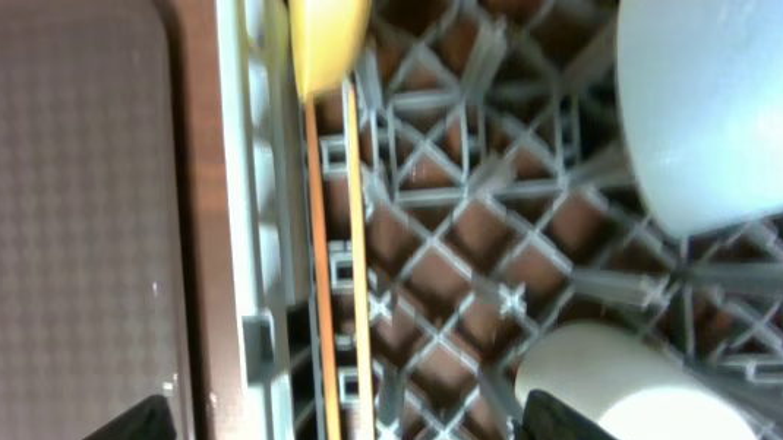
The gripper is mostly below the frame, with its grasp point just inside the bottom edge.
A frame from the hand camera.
### Tell me the along-axis distance from the gripper's tips to the white bowl at (716, 104).
Approximately 0.099 meters

### how much to nudge the hand left or right for the white bowl at (716, 104)
Right by 0.130 meters

